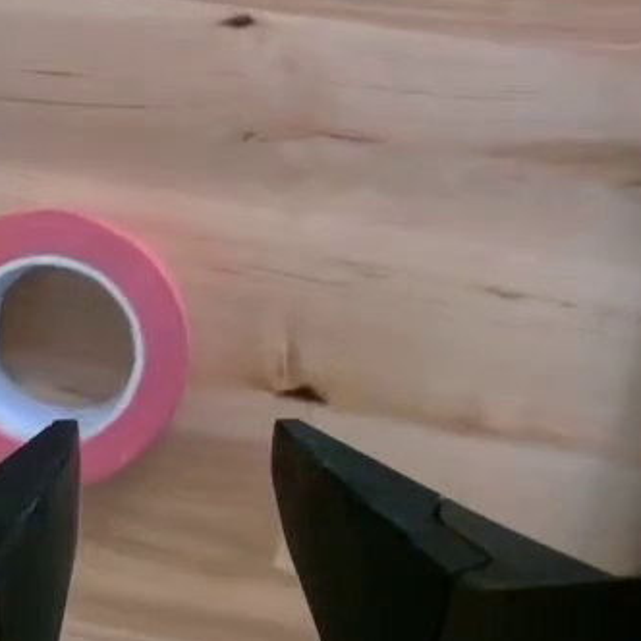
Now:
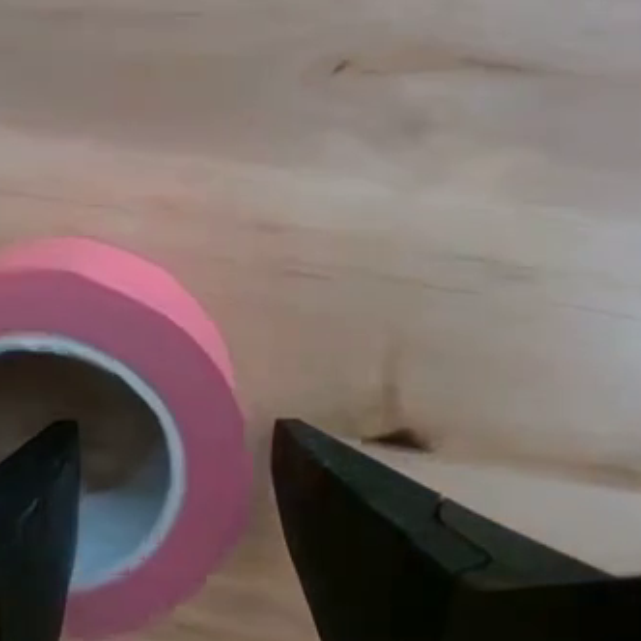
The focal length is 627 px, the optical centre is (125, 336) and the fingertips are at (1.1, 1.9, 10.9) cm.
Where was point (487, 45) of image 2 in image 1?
[341, 124]
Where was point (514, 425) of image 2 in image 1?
[386, 385]
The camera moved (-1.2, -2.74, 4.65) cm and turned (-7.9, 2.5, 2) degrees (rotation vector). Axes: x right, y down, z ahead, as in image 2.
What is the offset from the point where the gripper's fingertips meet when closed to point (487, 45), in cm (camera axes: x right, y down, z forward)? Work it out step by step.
Same point in image 1: (341, 124)
Lens distortion: small
Without the rotation = (341, 124) rotated by (7.9, -2.5, -2) degrees = (313, 19)
Shift in x = 313 - 487 = -174 px
Pixels from centre = 313 - 125 = 188 px
Depth = (focal length * move right - pixels from centre * move ahead) / shift = (627 * (-1.2) - 188 * 4.65) / (-174) = (-752.4 - 874.2) / (-174) = -1626.6 / (-174) = 9.3 cm
Right of the camera = (x - centre x) * depth / focal length = (487 - 125) * 9.3 / 627 = 5.4 cm
Down from the camera = (y - centre y) * depth / focal length = (45 - 336) * 9.3 / 627 = -4.3 cm
From the fingertips = (right, down, depth) - fingertips = (5.4, -4.3, 9.3) - (1.1, 1.9, 10.9) = (4.3, -6.2, -1.6) cm
Is that point where the fingertips would close? no
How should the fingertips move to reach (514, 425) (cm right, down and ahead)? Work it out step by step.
Same point in image 1: (386, 385)
Lens distortion: small
Without the rotation = (386, 385) rotated by (7.9, -2.5, -2) degrees = (354, 290)
Shift in x = 354 - 514 = -160 px
Pixels from centre = 354 - 125 = 229 px
Depth = (focal length * move right - pixels from centre * move ahead) / shift = (627 * (-1.2) - 229 * 4.65) / (-160) = (-752.4 - 1064.85) / (-160) = -1817.25 / (-160) = 11.4 cm
Right of the camera = (x - centre x) * depth / focal length = (514 - 125) * 11.4 / 627 = 7.1 cm
Down from the camera = (y - centre y) * depth / focal length = (425 - 336) * 11.4 / 627 = 1.6 cm
From the fingertips = (right, down, depth) - fingertips = (7.1, 1.6, 11.4) - (1.1, 1.9, 10.9) = (6.0, -0.3, 0.5) cm
Is that point where the fingertips would close? no
